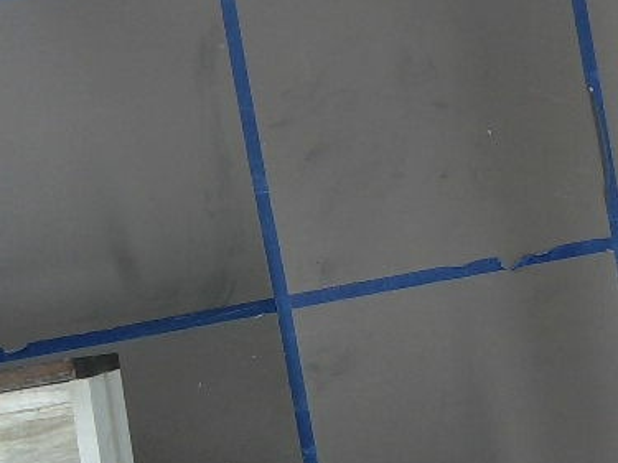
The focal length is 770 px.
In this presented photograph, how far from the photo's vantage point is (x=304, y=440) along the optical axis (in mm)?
517

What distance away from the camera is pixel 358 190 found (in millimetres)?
523

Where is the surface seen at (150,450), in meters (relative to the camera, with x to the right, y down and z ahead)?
(-0.107, 0.149, 0.514)

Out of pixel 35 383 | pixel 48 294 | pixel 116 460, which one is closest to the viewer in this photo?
pixel 35 383

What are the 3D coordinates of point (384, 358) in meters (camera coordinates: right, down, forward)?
(0.052, 0.087, 0.520)

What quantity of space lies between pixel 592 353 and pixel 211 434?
0.269 meters

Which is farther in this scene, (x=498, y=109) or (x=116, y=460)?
(x=498, y=109)

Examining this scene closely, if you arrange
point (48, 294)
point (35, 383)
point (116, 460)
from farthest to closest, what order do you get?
point (48, 294) > point (116, 460) > point (35, 383)

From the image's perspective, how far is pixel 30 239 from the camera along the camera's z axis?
1.692ft

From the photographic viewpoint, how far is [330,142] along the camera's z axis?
1.716 feet

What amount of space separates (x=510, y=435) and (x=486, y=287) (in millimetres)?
105

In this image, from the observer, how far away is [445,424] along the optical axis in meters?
0.520

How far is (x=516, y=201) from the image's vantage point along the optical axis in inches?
20.69

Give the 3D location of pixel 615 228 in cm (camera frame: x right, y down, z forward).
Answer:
(21.3, -0.2, 52.7)

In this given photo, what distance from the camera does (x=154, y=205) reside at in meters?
0.519

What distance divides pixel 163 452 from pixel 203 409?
0.040 meters

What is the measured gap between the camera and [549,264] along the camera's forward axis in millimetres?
525

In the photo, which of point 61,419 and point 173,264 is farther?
point 173,264

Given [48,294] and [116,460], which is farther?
[48,294]

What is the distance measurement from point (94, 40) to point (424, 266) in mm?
267

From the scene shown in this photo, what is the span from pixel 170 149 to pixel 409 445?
0.852ft

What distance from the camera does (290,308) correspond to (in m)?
0.519

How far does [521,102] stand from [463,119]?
1.64 inches
